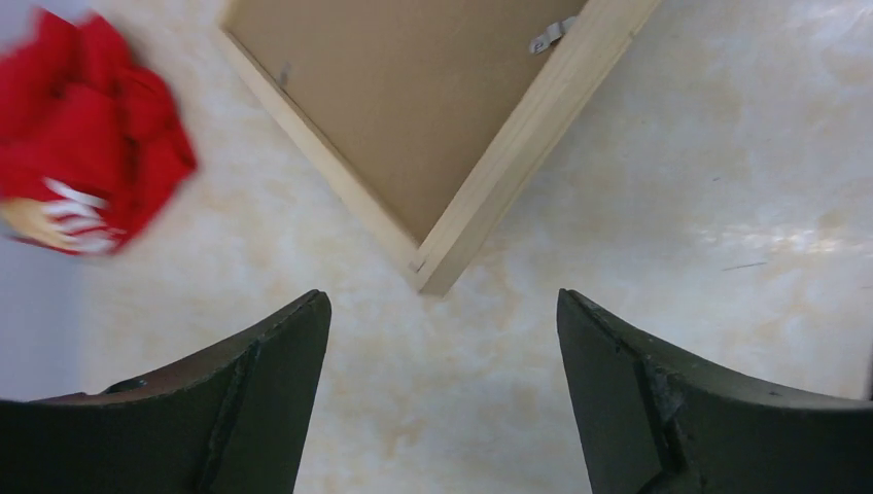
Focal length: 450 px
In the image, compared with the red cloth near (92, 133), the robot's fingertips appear lower.
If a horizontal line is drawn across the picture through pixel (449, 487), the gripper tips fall above it.
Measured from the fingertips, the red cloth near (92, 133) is 15 inches away.
